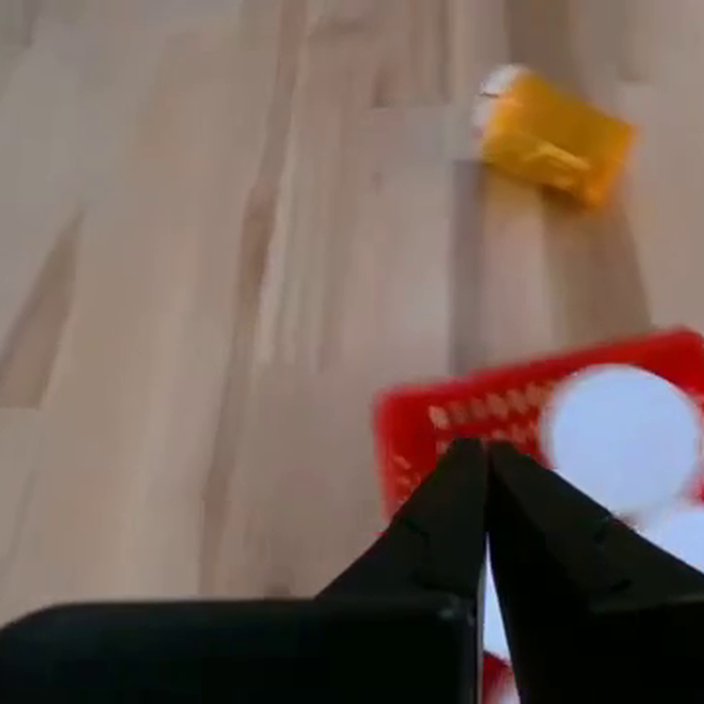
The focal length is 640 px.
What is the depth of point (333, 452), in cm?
26.3
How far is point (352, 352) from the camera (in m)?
0.283
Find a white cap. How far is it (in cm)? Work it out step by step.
Pixel: (622, 421)
Endpoints: (558, 389), (692, 483)
Span in the image = sqrt((692 - 558)^2 + (483 - 389)^2) = 164 px
Actual span: about 4.6 cm
Depth = focal length * actual span / span in the image = 640 * 4.6 / 164 = 18.0 cm
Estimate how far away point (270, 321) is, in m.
0.292
